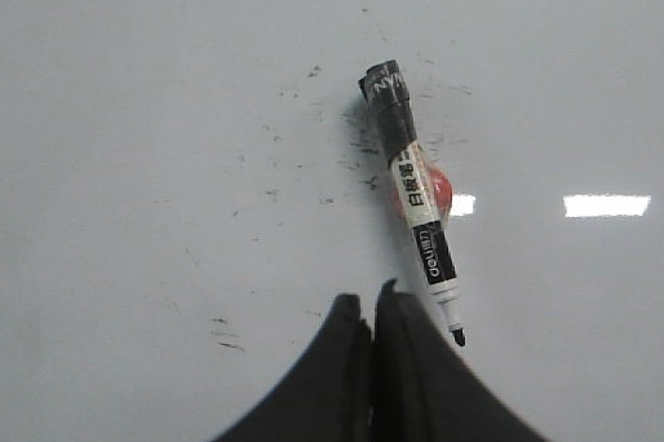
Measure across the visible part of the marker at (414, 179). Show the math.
Actual size: about 11.9 cm
Edge pixels: (376, 65), (457, 304)
Apparent size = sqrt((457 - 376)^2 + (304 - 65)^2) = 252 px
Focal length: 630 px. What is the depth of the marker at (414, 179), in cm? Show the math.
Distance from the camera = focal length * actual size / apparent size = 630 * 11.9 / 252 = 29.8 cm
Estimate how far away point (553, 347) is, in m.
0.314
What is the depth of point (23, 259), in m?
0.323
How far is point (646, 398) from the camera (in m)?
0.312
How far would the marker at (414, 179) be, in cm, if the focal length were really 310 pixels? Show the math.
Distance from the camera = focal length * actual size / apparent size = 310 * 11.9 / 252 = 14.6 cm
